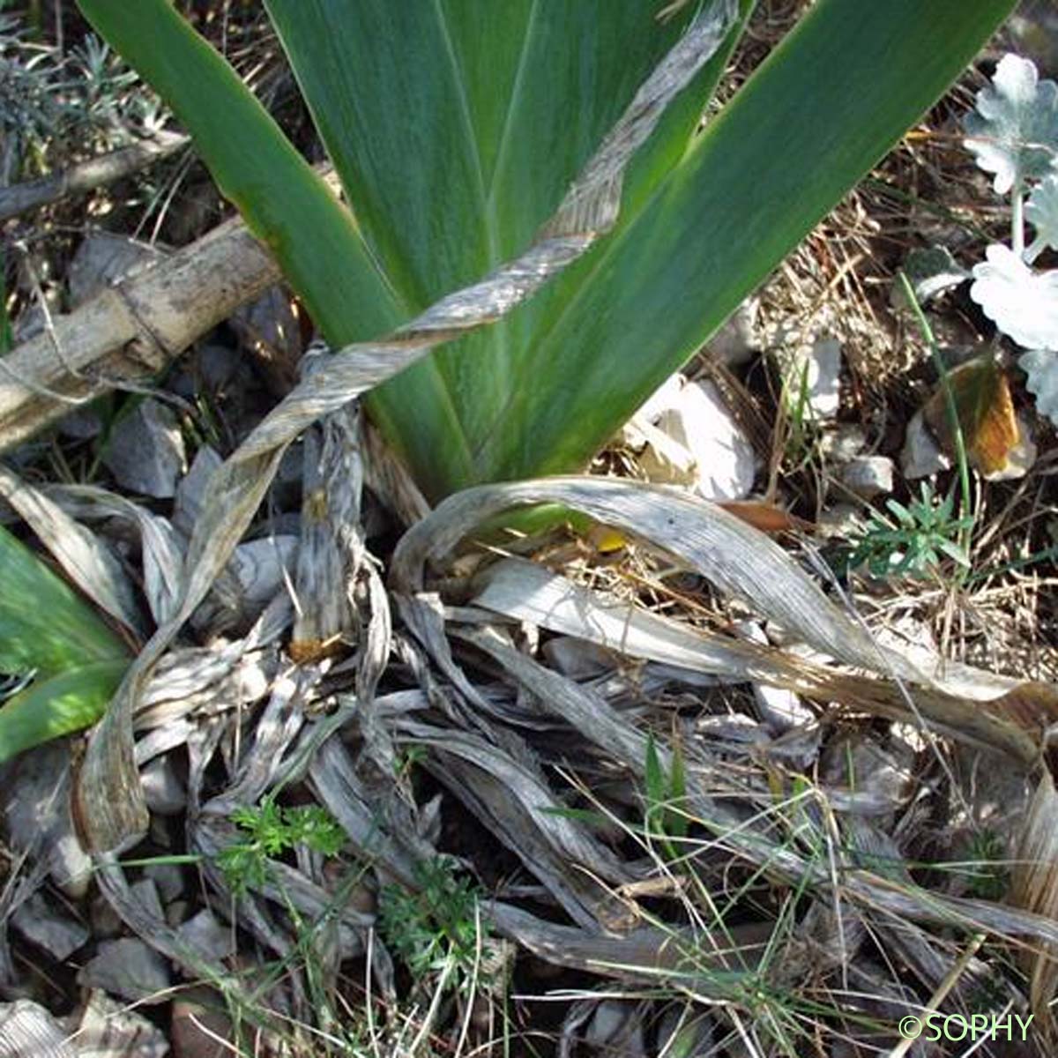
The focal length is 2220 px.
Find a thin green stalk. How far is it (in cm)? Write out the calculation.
Location: (951, 418)
Edge pixels: (903, 271), (964, 577)
Span in pixels = √((964 − 903)² + (577 − 271)²) = 312 px
Physical span ≈ 11.4 cm
Depth = focal length × physical span ÷ span in pixels = 2220 × 11.4 ÷ 312 = 81.1 cm
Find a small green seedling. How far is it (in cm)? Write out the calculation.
Location: (434, 921)
Edge pixels: (421, 861), (457, 988)
Span in pixels = √((457 − 421)² + (988 − 861)²) = 132 px
Physical span ≈ 4.4 cm
Depth = focal length × physical span ÷ span in pixels = 2220 × 4.4 ÷ 132 = 74.0 cm
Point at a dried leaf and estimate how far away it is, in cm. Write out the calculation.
Location: (977, 413)
Edge pixels: (966, 363), (991, 473)
Span in pixels = √((991 − 966)² + (473 − 363)²) = 113 px
Physical span ≈ 4.3 cm
Depth = focal length × physical span ÷ span in pixels = 2220 × 4.3 ÷ 113 = 84.5 cm
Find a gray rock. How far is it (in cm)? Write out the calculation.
Location: (711, 443)
Edge pixels: (683, 386), (741, 498)
Span in pixels = √((741 − 683)² + (498 − 386)²) = 126 px
Physical span ≈ 4.8 cm
Depth = focal length × physical span ÷ span in pixels = 2220 × 4.8 ÷ 126 = 84.6 cm
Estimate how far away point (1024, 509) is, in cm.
85.4
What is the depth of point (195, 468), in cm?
81.0
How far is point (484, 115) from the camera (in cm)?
70.4
